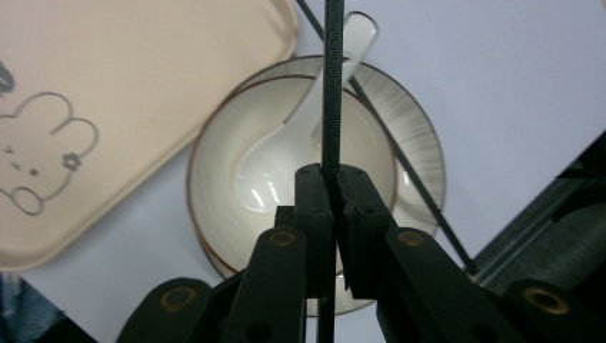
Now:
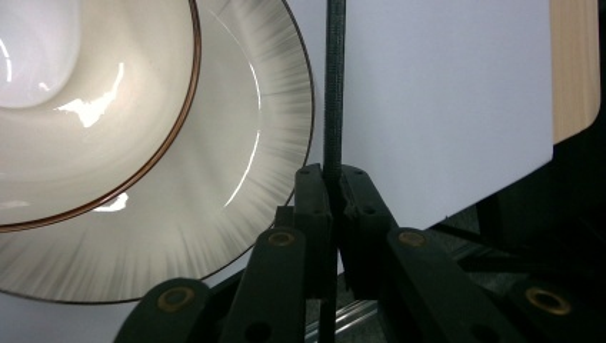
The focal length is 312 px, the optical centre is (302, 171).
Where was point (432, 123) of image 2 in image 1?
[518, 110]
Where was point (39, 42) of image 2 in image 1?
[285, 171]
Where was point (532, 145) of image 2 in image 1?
out of view
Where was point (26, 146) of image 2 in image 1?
hidden
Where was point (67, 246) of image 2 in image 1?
hidden
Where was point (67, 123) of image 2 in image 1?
hidden
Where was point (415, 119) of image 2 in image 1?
[503, 113]
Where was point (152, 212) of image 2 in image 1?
hidden
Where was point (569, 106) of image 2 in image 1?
out of view
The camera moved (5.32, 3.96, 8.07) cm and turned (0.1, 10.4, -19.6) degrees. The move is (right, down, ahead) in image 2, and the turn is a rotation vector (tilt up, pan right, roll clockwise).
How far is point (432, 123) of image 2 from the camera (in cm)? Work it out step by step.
Match in image 1: (518, 110)
Lens distortion: small
With the camera's turn undone = (518, 110) rotated by (-0.1, -10.4, 19.6) degrees = (450, 176)
Disparity in y = 176 − 123 = 53 px
Pixels from centre = 176 − 171 = 5 px
Depth = (focal length × move down − pixels from centre × move ahead) ÷ disparity = (312 × 3.96 − 5 × 8.07) ÷ 53 = (1235.52 − 40.35) ÷ 53 = 1195.17 ÷ 53 = 22.6 cm
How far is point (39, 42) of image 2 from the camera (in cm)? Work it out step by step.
Match in image 1: (285, 171)
Lens distortion: small
With the camera's turn undone = (285, 171) rotated by (-0.1, -10.4, 19.6) degrees = (229, 156)
Disparity in x = 229 − 39 = 190 px
Pixels from centre = 229 − 302 = -73 px
Depth = (focal length × move right − pixels from centre × move ahead) ÷ disparity = (312 × 5.32 − (-73) × 8.07) ÷ 190 = (1659.84 − (-589.11)) ÷ 190 = 2248.95 ÷ 190 = 11.8 cm
